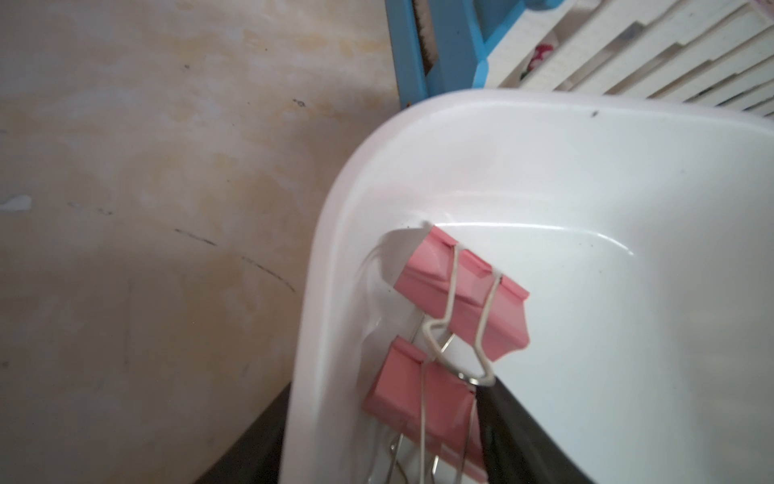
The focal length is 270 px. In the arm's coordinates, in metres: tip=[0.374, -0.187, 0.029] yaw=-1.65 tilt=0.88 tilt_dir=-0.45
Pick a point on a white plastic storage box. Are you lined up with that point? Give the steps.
White plastic storage box: pixel (586, 167)
Going straight down, the gripper lands at: (371, 385)
Gap right in the picture ~ 0.074 m
Gap up in the picture ~ 0.081 m
Picture right, in the arm's axes = (cos(yaw), sin(yaw)) = (cos(-1.65), sin(-1.65)) = (-0.079, -0.997)
Picture up, in the arm's axes = (-sin(yaw), cos(yaw)) = (0.997, -0.079)
Move = gap right * picture right + gap up * picture up = 0.074 * (-0.079, -0.997) + 0.081 * (0.997, -0.079) = (0.075, -0.080) m
Goal = tip + move = (0.374, -0.187) + (0.075, -0.080) = (0.449, -0.267) m
Length of the move = sqrt(0.075**2 + (-0.080)**2) = 0.110 m
Lined up (within 0.02 m)? 0.110 >= 0.02, so no
